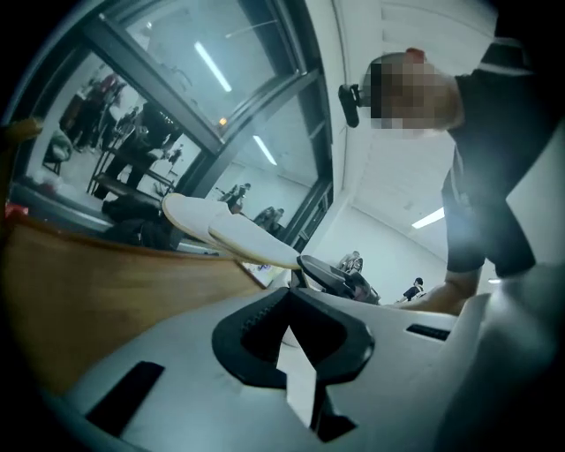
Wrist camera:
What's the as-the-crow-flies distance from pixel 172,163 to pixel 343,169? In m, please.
roughly 2.59 metres
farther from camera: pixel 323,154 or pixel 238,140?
pixel 323,154
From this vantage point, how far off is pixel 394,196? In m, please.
roughly 2.40 metres
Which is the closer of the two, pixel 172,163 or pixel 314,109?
pixel 172,163
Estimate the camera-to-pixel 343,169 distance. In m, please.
roughly 2.33 metres
